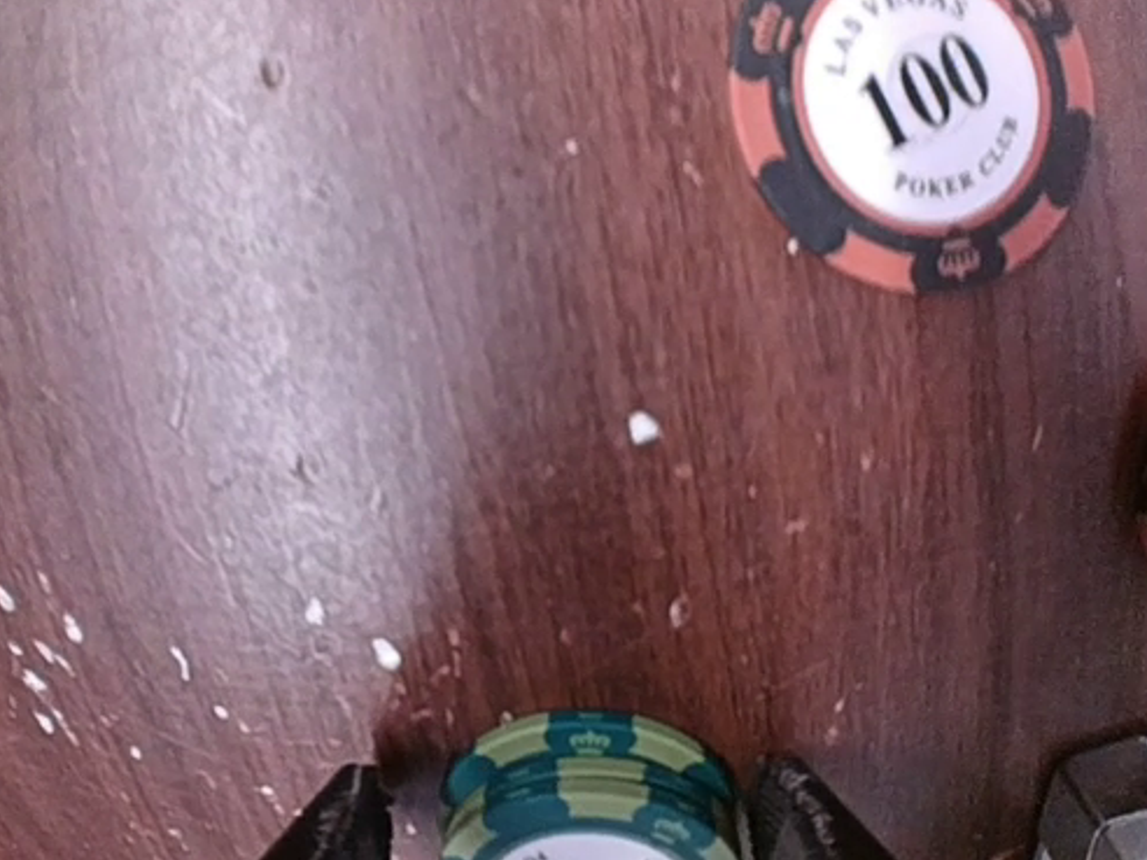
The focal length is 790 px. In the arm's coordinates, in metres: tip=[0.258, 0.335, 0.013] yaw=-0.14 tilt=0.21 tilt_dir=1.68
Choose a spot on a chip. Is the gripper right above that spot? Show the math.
Chip: pixel (912, 75)
Spot straight below the gripper: (572, 803)
Offset right in the picture ≈ 0.034 m
Offset up in the picture ≈ 0.087 m
Picture right, in the arm's axes = (cos(yaw), sin(yaw)) = (cos(-0.14), sin(-0.14)) = (0.990, -0.140)
Picture up, in the arm's axes = (-sin(yaw), cos(yaw)) = (0.140, 0.990)
Move = offset right * picture right + offset up * picture up = 0.034 * (0.990, -0.140) + 0.087 * (0.140, 0.990) = (0.046, 0.081) m
Target = tip + move = (0.258, 0.335) + (0.046, 0.081) = (0.304, 0.416) m
Length of the move = sqrt(0.046^2 + 0.081^2) = 0.093 m
Lined up (within 0.02 m)? 0.093 >= 0.02, so no
